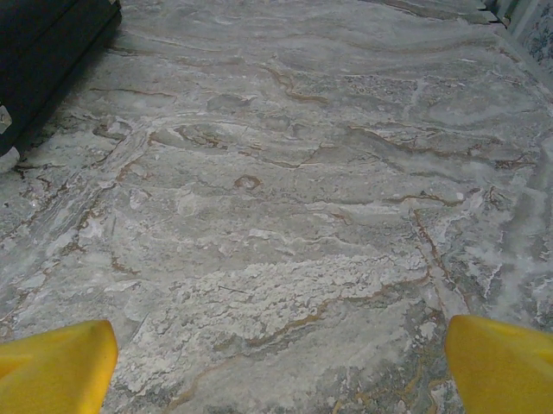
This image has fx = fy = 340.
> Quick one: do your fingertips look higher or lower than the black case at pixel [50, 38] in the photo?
lower
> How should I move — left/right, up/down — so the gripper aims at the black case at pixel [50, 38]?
5.7 inches left; 3.1 inches up
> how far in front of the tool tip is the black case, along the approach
about 6.7 inches
